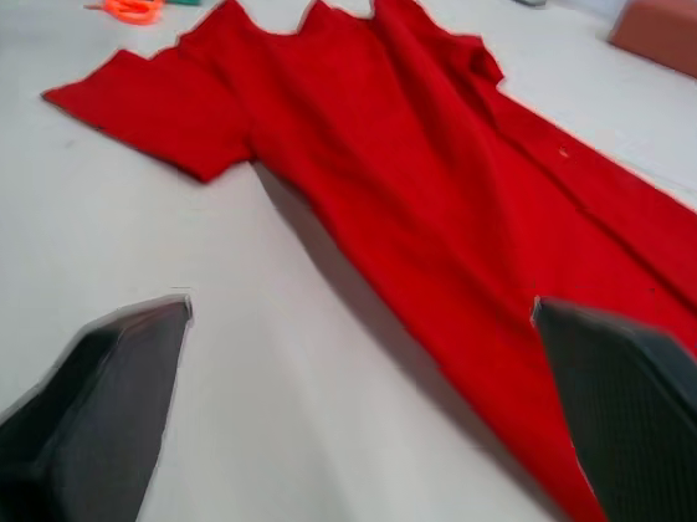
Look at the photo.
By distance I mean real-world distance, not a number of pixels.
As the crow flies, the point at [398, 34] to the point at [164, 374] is 41 centimeters.
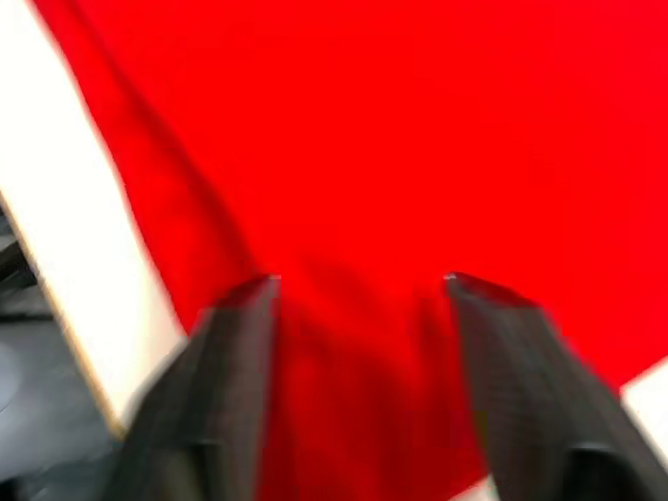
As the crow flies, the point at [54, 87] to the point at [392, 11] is 13 centimeters.
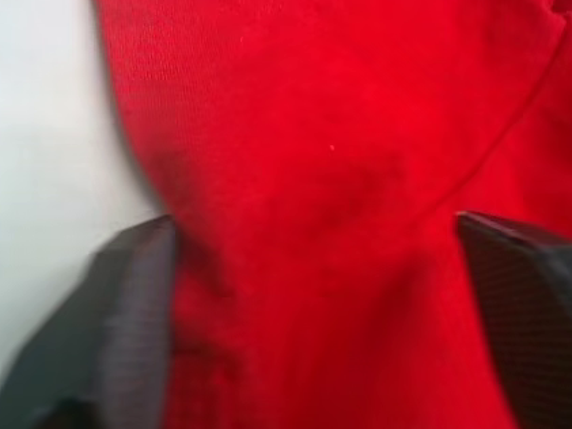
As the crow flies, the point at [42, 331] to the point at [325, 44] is 9 centimeters.
